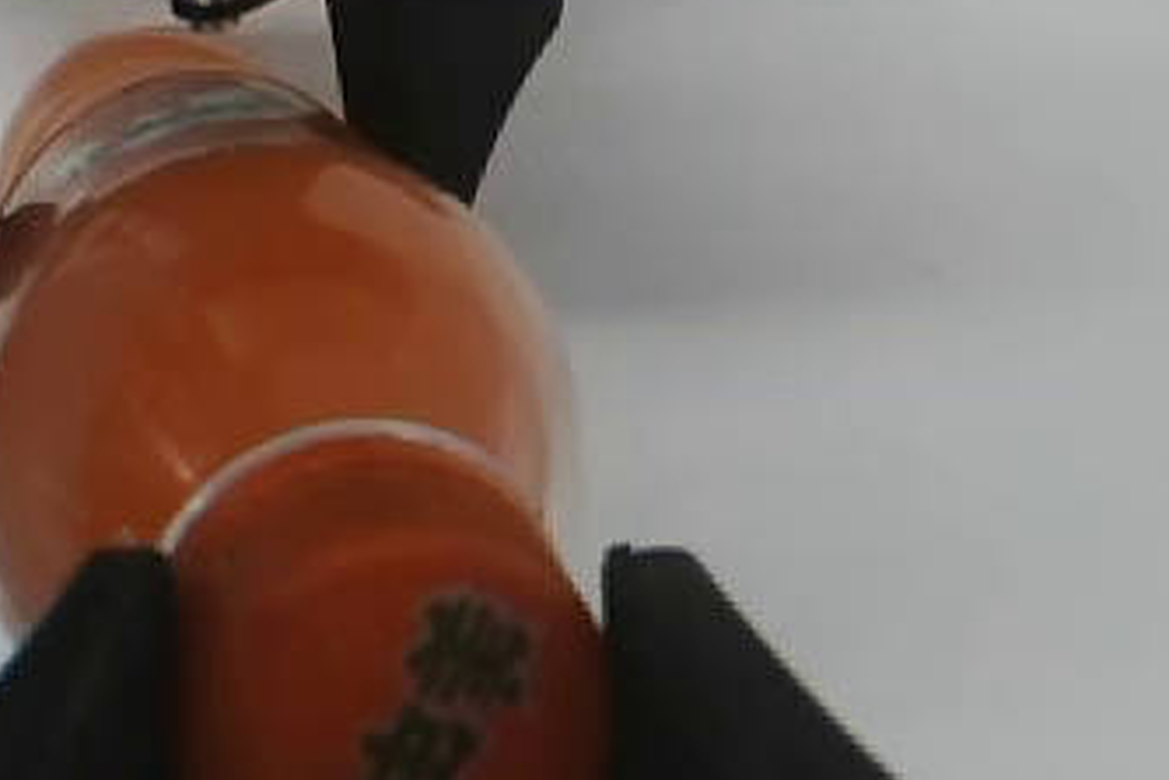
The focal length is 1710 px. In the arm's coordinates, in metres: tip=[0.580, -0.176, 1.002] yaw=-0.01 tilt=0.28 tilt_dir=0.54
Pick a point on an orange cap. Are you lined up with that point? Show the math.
Orange cap: pixel (393, 729)
Spot straight below the gripper: (394, 695)
Error right in the image ≈ -0.004 m
Error up in the image ≈ 0.006 m
Image right, in the arm's axes = (cos(yaw), sin(yaw)) = (cos(-0.01), sin(-0.01)) = (1.000, -0.010)
Image up, in the arm's axes = (-sin(yaw), cos(yaw)) = (0.010, 1.000)
Move = error right × image right + error up × image up = -0.004 × (1.000, -0.010) + 0.006 × (0.010, 1.000) = (-0.004, 0.006) m
Goal = tip + move = (0.580, -0.176) + (-0.004, 0.006) = (0.576, -0.170) m
Distance to move = √((-0.004)² + 0.006²) = 0.007 m
Lined up (within 0.02 m)? 0.007 < 0.02, so yes
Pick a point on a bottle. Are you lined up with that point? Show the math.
Bottle: pixel (260, 327)
Spot straight below the gripper: (394, 695)
Error right in the image ≈ -0.004 m
Error up in the image ≈ 0.021 m
Image right, in the arm's axes = (cos(yaw), sin(yaw)) = (cos(-0.01), sin(-0.01)) = (1.000, -0.010)
Image up, in the arm's axes = (-sin(yaw), cos(yaw)) = (0.010, 1.000)
Move = error right × image right + error up × image up = -0.004 × (1.000, -0.010) + 0.021 × (0.010, 1.000) = (-0.004, 0.021) m
Goal = tip + move = (0.580, -0.176) + (-0.004, 0.021) = (0.576, -0.155) m
Distance to move = √((-0.004)² + 0.021²) = 0.021 m
Lined up (within 0.02 m)? 0.021 ≥ 0.02, so no
